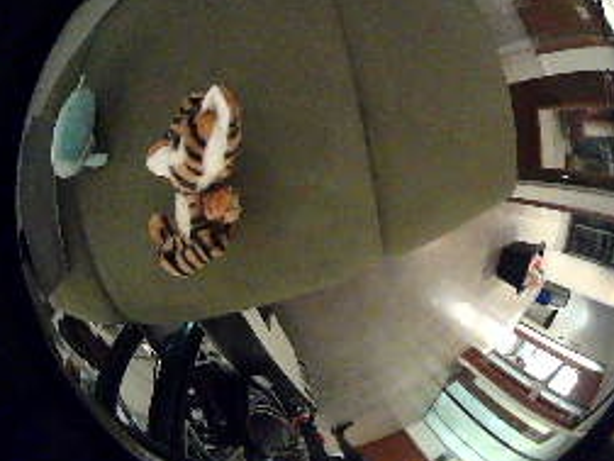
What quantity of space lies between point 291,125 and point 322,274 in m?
0.22

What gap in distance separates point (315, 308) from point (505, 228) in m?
1.65

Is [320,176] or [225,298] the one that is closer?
[320,176]

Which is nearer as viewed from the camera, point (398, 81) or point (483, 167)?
point (398, 81)

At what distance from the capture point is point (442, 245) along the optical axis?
0.90m

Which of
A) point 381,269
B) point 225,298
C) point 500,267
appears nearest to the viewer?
point 225,298

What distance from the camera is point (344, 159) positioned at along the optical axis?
24.0 cm

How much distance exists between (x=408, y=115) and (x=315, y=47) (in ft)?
0.60

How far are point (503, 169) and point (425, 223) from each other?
337 mm

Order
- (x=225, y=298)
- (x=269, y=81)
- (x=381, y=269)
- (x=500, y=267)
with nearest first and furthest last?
(x=269, y=81) → (x=225, y=298) → (x=381, y=269) → (x=500, y=267)

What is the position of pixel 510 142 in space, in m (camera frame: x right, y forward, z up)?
(0.574, 0.277, 0.234)

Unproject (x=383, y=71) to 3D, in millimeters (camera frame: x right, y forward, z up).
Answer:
(109, 204, 246)

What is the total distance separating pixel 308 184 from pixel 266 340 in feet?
1.61

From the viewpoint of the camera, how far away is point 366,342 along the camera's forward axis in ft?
3.31

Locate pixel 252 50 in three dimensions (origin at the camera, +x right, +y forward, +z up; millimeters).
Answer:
(-91, 177, 236)

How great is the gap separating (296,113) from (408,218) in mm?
244

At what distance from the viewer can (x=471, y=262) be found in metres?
0.99

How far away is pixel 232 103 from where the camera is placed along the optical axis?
11.2 centimetres

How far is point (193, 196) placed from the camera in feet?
0.51

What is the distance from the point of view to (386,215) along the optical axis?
276mm

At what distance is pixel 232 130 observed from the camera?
0.12m

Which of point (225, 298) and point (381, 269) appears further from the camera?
point (381, 269)

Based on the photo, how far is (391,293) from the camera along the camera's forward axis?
920mm
